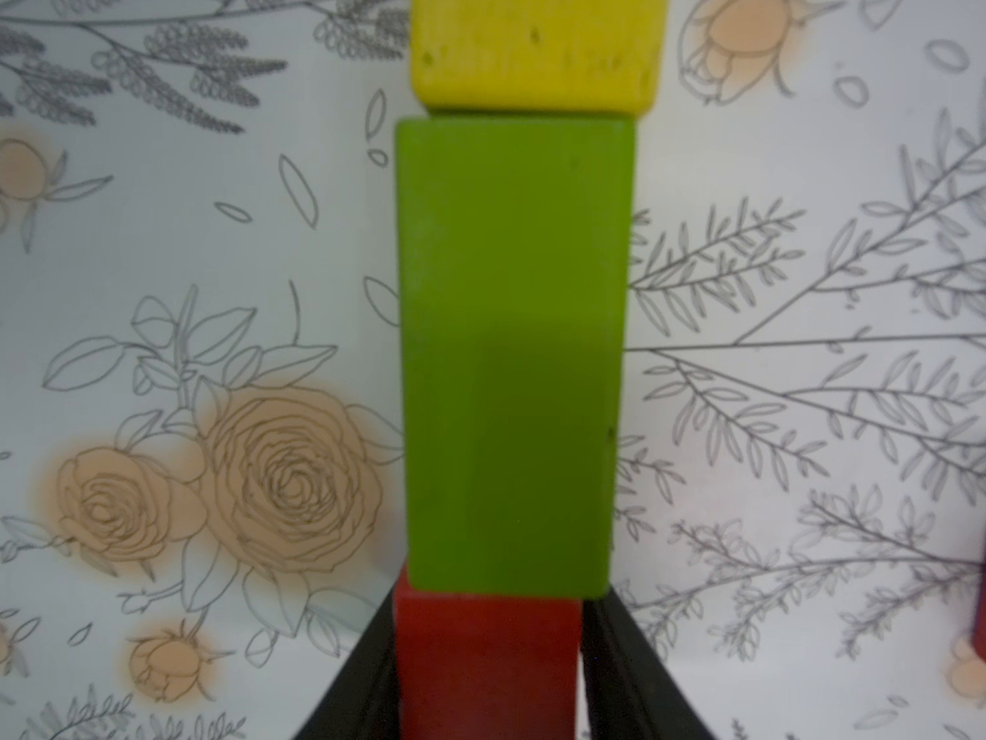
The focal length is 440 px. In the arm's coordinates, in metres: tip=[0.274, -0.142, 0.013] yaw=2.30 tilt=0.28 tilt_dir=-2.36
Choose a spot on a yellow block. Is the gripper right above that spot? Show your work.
Yellow block: pixel (537, 32)
Going straight down, the gripper lands at: (494, 593)
Error right in the image: about 0.006 m
Error up in the image: about 0.090 m
Image right, in the arm's axes = (cos(yaw), sin(yaw)) = (cos(2.30), sin(2.30)) = (-0.666, 0.746)
Image up, in the arm's axes = (-sin(yaw), cos(yaw)) = (-0.746, -0.666)
Move = error right * image right + error up * image up = 0.006 * (-0.666, 0.746) + 0.090 * (-0.746, -0.666) = (-0.071, -0.055) m
New position = tip + move = (0.274, -0.142) + (-0.071, -0.055) = (0.203, -0.197) m
Distance to move = sqrt((-0.071)^2 + (-0.055)^2) = 0.090 m
Lined up (within 0.02 m)? 0.090 >= 0.02, so no
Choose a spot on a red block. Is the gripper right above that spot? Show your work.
Red block: pixel (484, 651)
Going straight down, the gripper lands at: (494, 593)
Error right in the image: about -0.002 m
Error up in the image: about 0.006 m (measured parallel to the ground, though from here the point appears below the landing spot)
Image right, in the arm's axes = (cos(yaw), sin(yaw)) = (cos(2.30), sin(2.30)) = (-0.666, 0.746)
Image up, in the arm's axes = (-sin(yaw), cos(yaw)) = (-0.746, -0.666)
Move = error right * image right + error up * image up = -0.002 * (-0.666, 0.746) + 0.006 * (-0.746, -0.666) = (-0.003, -0.005) m
New position = tip + move = (0.274, -0.142) + (-0.003, -0.005) = (0.271, -0.147) m
Distance to move = sqrt((-0.003)^2 + (-0.005)^2) = 0.006 m
Lined up (within 0.02 m)? 0.006 < 0.02, so yes
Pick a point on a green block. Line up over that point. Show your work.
Green block: pixel (515, 188)
Going straight down, the gripper lands at: (494, 593)
Error right in the image: about 0.003 m
Error up in the image: about 0.074 m
Image right, in the arm's axes = (cos(yaw), sin(yaw)) = (cos(2.30), sin(2.30)) = (-0.666, 0.746)
Image up, in the arm's axes = (-sin(yaw), cos(yaw)) = (-0.746, -0.666)
Move = error right * image right + error up * image up = 0.003 * (-0.666, 0.746) + 0.074 * (-0.746, -0.666) = (-0.057, -0.047) m
New position = tip + move = (0.274, -0.142) + (-0.057, -0.047) = (0.217, -0.189) m
Distance to move = sqrt((-0.057)^2 + (-0.047)^2) = 0.074 m
Lined up already (within 0.02 m)? 0.074 >= 0.02, so no
